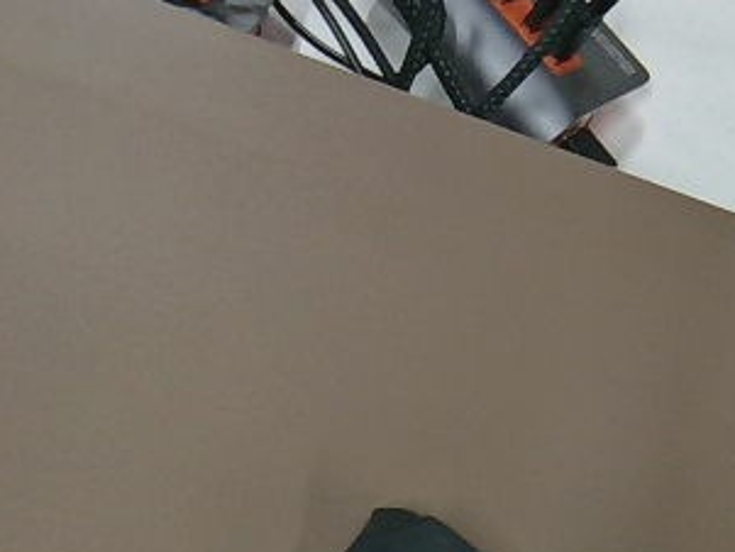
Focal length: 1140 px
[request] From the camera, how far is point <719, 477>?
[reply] 0.305 metres
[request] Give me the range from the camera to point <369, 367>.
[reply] 0.299 metres
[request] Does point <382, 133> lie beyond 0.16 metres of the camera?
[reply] yep
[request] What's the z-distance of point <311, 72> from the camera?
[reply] 0.332 metres
